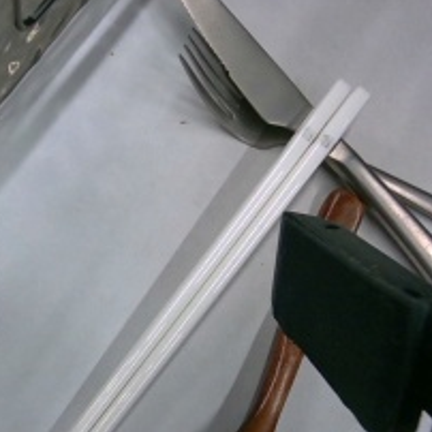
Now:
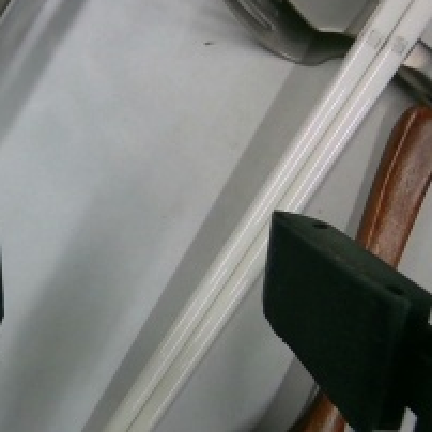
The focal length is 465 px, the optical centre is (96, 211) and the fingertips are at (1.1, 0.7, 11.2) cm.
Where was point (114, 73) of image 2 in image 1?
[106, 136]
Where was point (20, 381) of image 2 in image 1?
[0, 384]
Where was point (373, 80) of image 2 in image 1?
[306, 164]
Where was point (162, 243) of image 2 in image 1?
[134, 275]
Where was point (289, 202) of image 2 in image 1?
[237, 251]
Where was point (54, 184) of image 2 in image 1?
[49, 218]
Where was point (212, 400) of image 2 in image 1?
[164, 413]
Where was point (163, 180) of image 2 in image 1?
[138, 225]
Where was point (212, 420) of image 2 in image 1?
[163, 431]
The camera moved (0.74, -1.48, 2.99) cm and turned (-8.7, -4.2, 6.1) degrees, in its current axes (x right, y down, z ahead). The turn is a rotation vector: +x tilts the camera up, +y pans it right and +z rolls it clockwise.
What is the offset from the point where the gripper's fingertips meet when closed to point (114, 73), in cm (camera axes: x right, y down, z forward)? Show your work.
In image 1: (106, 136)
Lens distortion: small
With the camera's turn undone = (106, 136) rotated by (8.7, 4.2, -6.1) degrees = (129, 58)
Parallax in x = 129 - 114 = 15 px
Pixels from centre = 129 - 96 = 33 px
Depth = (focal length * move right - pixels from centre * move ahead) / parallax = (465 * 0.74 - 33 * 2.99) / 15 = (344.1 - 98.67) / 15 = 245.43 / 15 = 16.4 cm
Right of the camera = (x - centre x) * depth / focal length = (114 - 96) * 16.4 / 465 = 0.6 cm
Down from the camera = (y - centre y) * depth / focal length = (73 - 211) * 16.4 / 465 = -4.9 cm
Offset = (right, down, depth) - fingertips = (0.6, -4.9, 16.4) - (1.1, 0.7, 11.2) = (-0.5, -5.6, 5.2) cm
Would closing now pinch that exact spot? no
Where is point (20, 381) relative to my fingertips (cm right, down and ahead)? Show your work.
In image 1: (0, 384)
Lens distortion: small
With the camera's turn undone = (0, 384) rotated by (8.7, 4.2, -6.1) degrees = (53, 313)
Parallax in y = 313 - 381 = -68 px
Pixels from centre = 313 - 211 = 102 px
Depth = (focal length * move down - pixels from centre * move ahead) / parallax = (465 * (-1.48) - 102 * 2.99) / (-68) = (-688.2 - 304.98) / (-68) = -993.18 / (-68) = 14.6 cm
Right of the camera = (x - centre x) * depth / focal length = (20 - 96) * 14.6 / 465 = -2.4 cm
Down from the camera = (y - centre y) * depth / focal length = (381 - 211) * 14.6 / 465 = 5.3 cm
Offset = (right, down, depth) - fingertips = (-2.4, 5.3, 14.6) - (1.1, 0.7, 11.2) = (-3.5, 4.6, 3.4) cm
Would closing now pinch that exact spot? no
